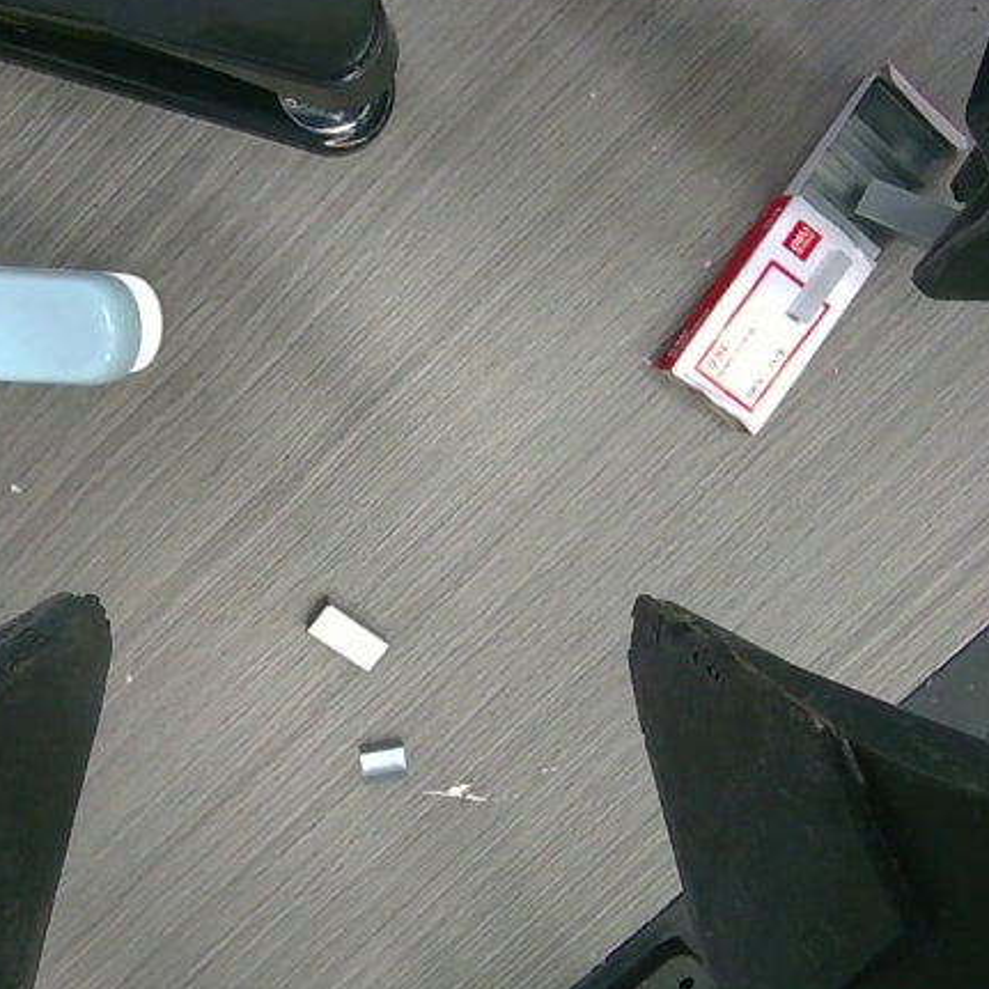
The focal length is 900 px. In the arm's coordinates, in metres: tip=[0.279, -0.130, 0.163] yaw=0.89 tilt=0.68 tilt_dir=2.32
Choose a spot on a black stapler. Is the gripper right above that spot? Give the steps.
Black stapler: at (262, 40)
Spot straight below the gripper: (316, 468)
Offset right in the image ~ -0.015 m
Offset up in the image ~ 0.110 m
Image right, in the arm's axes = (cos(yaw), sin(yaw)) = (cos(0.89), sin(0.89)) = (0.629, 0.777)
Image up, in the arm's axes = (-sin(yaw), cos(yaw)) = (-0.777, 0.629)
Move = offset right * image right + offset up * image up = -0.015 * (0.629, 0.777) + 0.110 * (-0.777, 0.629) = (-0.095, 0.058) m
New position = tip + move = (0.279, -0.130) + (-0.095, 0.058) = (0.184, -0.072) m
Distance to move = sqrt((-0.095)**2 + 0.058**2) = 0.111 m
Lined up (within 0.02 m)? 0.111 >= 0.02, so no
